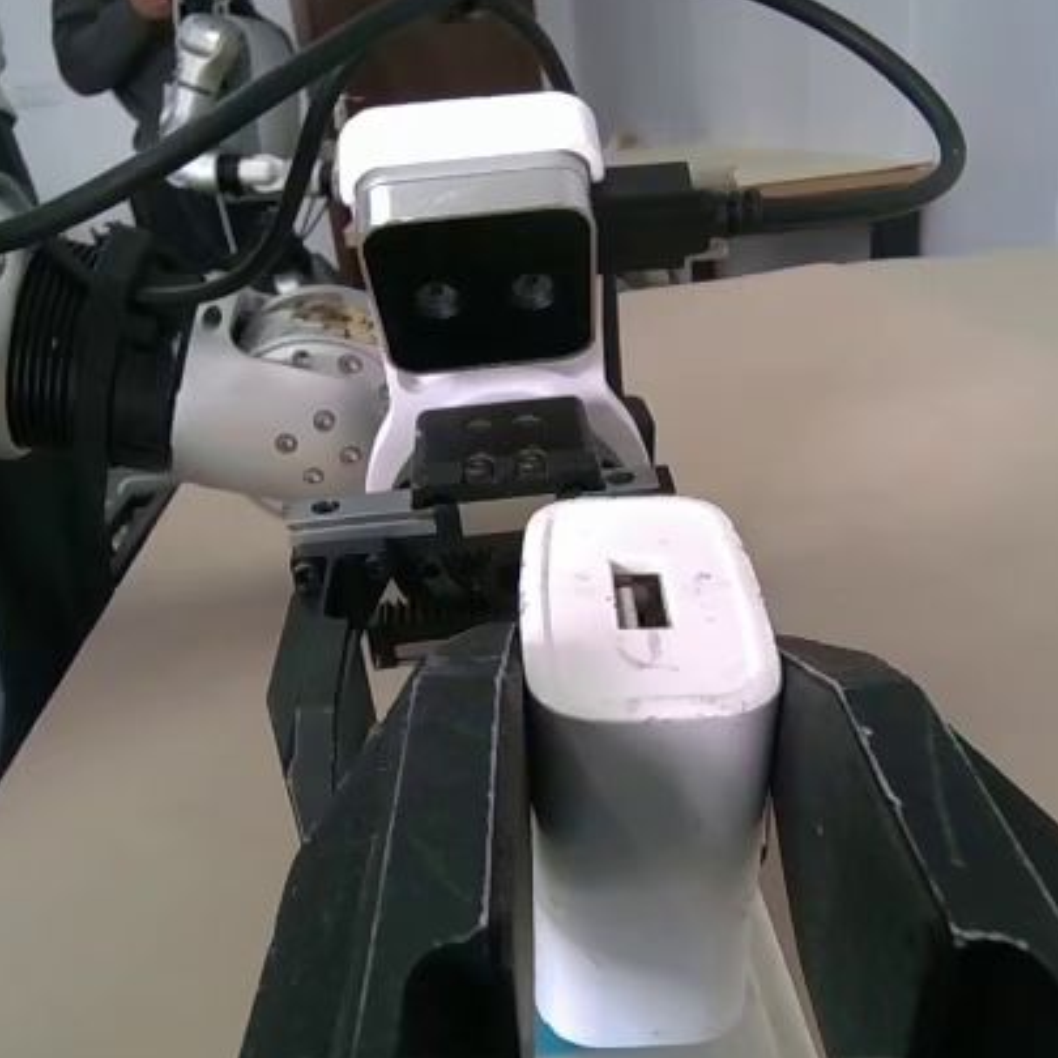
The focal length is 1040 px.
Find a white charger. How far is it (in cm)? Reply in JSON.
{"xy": [654, 672], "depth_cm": 8.7}
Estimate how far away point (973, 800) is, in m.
0.07
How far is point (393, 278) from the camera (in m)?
0.18
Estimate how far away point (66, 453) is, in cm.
27.2
